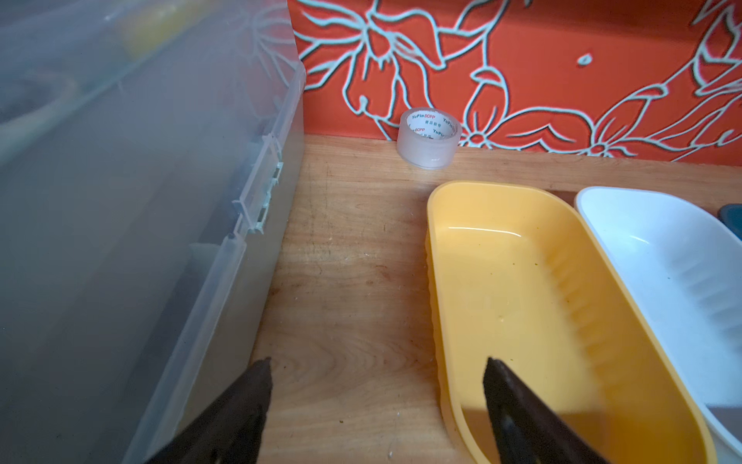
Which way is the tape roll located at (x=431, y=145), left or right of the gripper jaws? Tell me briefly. In this image, the tape roll located at (x=431, y=145) sits on the gripper's right.
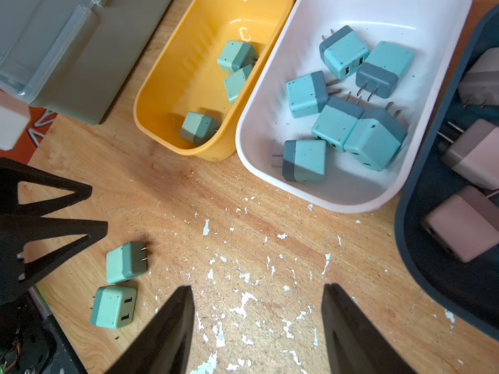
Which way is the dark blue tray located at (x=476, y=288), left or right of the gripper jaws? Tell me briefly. In this image, the dark blue tray located at (x=476, y=288) sits on the gripper's right.
